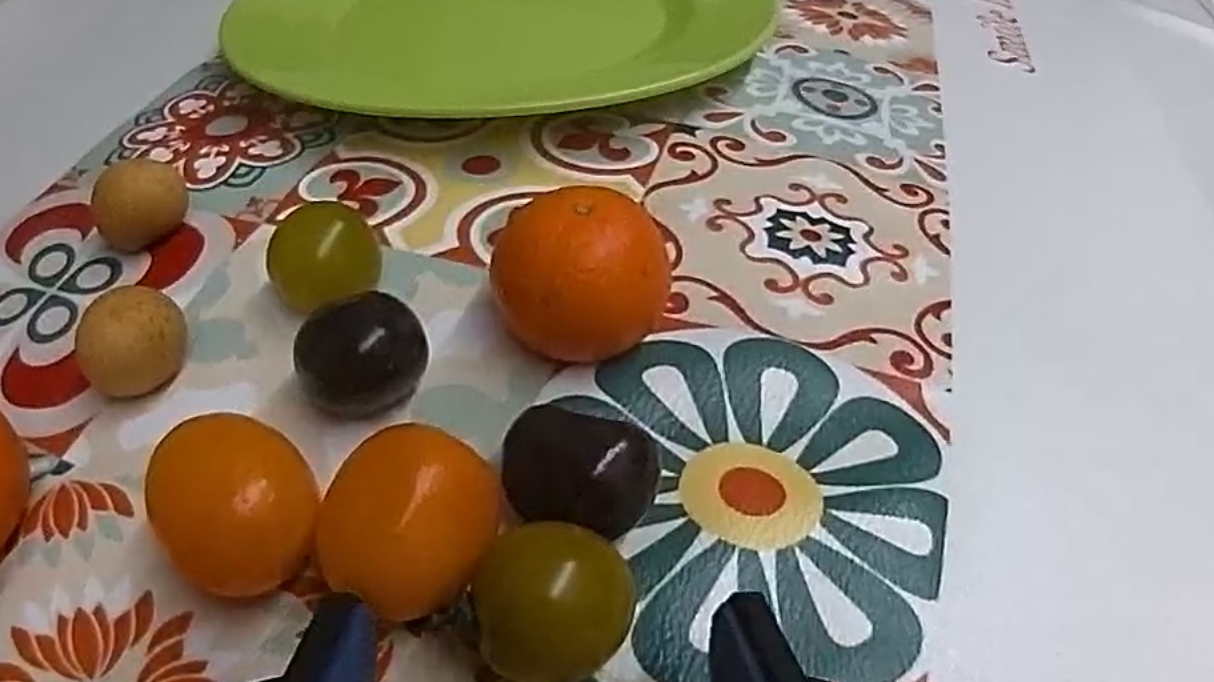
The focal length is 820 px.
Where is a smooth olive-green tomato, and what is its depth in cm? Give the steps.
Pixel: (548, 586)
Opposite edges: (476, 619), (633, 589)
Size in pixels = √((633 - 476)² + (619 - 589)²) = 160 px
True size ≈ 2.6 cm
Distance from the camera = focal length × true size / size in pixels = 820 × 2.6 / 160 = 13.3 cm
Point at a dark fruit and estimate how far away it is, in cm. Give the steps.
Pixel: (364, 345)
Opposite edges: (299, 378), (424, 333)
Size in pixels = √((424 - 299)² + (378 - 333)²) = 133 px
True size ≈ 2.9 cm
Distance from the camera = focal length × true size / size in pixels = 820 × 2.9 / 133 = 17.9 cm
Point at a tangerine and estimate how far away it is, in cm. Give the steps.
Pixel: (579, 268)
Opposite edges: (494, 295), (665, 253)
Size in pixels = √((665 - 494)² + (295 - 253)²) = 176 px
True size ≈ 3.8 cm
Distance from the camera = focal length × true size / size in pixels = 820 × 3.8 / 176 = 17.7 cm
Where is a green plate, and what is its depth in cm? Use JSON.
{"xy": [481, 8], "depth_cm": 31.4}
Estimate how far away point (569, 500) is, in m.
0.143
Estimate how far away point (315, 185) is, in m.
0.236
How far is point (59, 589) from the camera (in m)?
0.147
